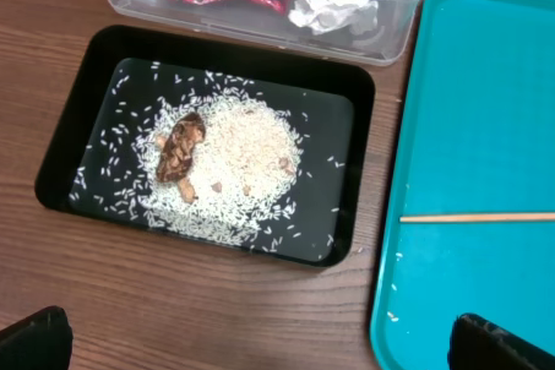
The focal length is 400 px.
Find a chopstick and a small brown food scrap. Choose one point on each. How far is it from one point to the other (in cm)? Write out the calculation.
Chopstick: at (528, 216), depth: about 35.2 cm
Small brown food scrap: at (189, 131), depth: about 36.8 cm
Difference in the image plane: about 31.4 cm
Depth difference = 36.8 - 35.2 = 1.6 cm
Distance = sqrt(difference in the image plane^2 + depth difference^2) = sqrt(31.4^2 + 1.6^2) = 31.4 cm
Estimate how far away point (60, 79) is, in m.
0.41
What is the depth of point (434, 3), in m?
0.41
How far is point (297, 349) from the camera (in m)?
0.33
